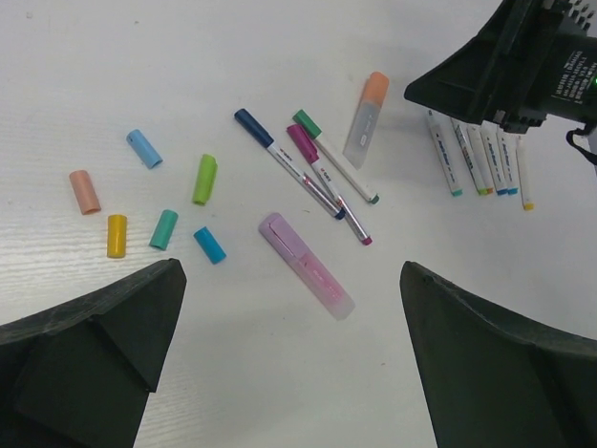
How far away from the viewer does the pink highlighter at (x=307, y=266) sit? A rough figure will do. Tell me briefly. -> The camera sees the pink highlighter at (x=307, y=266) at a depth of 33 centimetres.
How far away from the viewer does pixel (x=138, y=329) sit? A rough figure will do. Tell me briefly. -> The camera sees pixel (x=138, y=329) at a depth of 11 centimetres.
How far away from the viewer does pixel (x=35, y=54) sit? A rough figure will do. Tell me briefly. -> The camera sees pixel (x=35, y=54) at a depth of 28 centimetres.
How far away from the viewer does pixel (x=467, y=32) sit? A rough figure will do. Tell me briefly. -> The camera sees pixel (x=467, y=32) at a depth of 54 centimetres.
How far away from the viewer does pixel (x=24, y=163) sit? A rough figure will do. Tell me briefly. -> The camera sees pixel (x=24, y=163) at a depth of 26 centimetres.
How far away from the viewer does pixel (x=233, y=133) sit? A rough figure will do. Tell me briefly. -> The camera sees pixel (x=233, y=133) at a depth of 34 centimetres.
